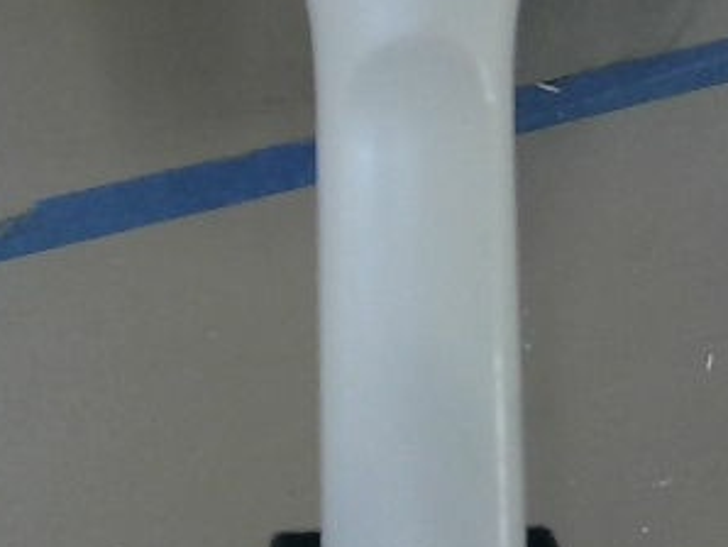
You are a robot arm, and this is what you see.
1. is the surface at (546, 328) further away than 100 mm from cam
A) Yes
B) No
A
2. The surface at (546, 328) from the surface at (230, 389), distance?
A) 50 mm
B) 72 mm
B
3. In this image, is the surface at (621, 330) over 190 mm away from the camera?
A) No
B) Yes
B
